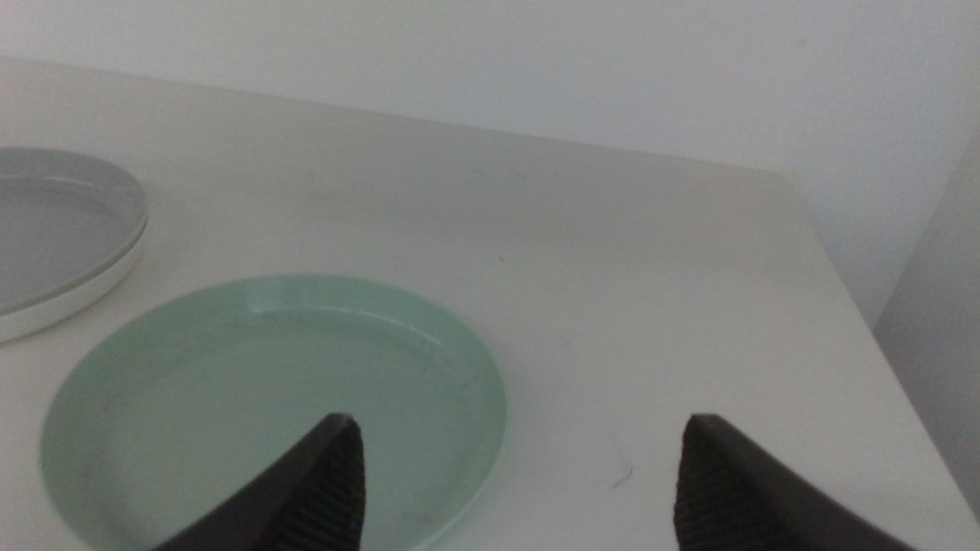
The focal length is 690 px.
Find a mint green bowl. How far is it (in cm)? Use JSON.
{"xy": [262, 406], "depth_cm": 31.7}
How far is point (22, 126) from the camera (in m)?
0.52
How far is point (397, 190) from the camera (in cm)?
51.2
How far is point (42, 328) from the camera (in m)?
0.35
